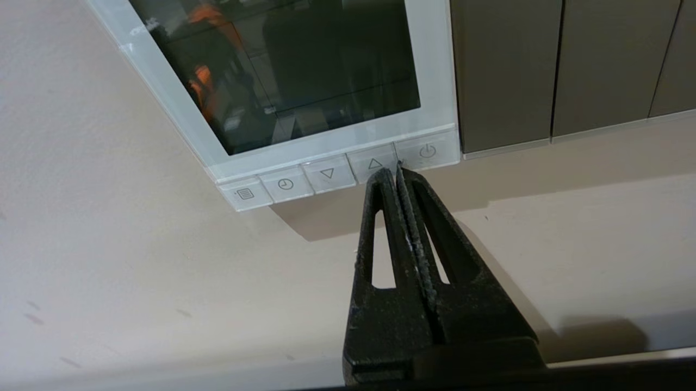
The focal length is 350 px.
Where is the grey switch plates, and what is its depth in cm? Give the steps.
Location: (613, 65)
Edges: (559, 62), (661, 72)
Span in pixels = √((661 − 559)² + (72 − 62)²) = 102 px
Actual span ≈ 2.9 cm
Depth = focal length × actual span ÷ span in pixels = 350 × 2.9 ÷ 102 = 10.0 cm
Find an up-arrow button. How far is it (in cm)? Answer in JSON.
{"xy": [374, 162], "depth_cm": 11.5}
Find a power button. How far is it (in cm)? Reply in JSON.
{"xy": [428, 151], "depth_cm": 11.3}
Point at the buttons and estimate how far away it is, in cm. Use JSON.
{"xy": [331, 174], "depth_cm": 11.9}
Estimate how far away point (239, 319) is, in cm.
22.2
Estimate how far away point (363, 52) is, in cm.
9.3
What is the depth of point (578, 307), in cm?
22.2
